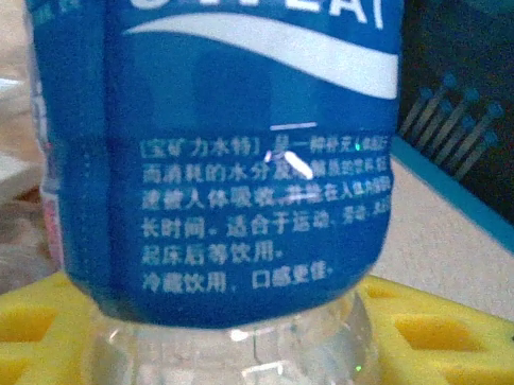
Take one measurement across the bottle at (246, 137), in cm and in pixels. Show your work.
True size ≈ 5.6 cm
Endpoints: (39, 137), (391, 137)
Apparent size = 391 − 39 = 352 px
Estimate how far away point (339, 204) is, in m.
0.06
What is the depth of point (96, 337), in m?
0.06
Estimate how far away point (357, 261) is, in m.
0.06
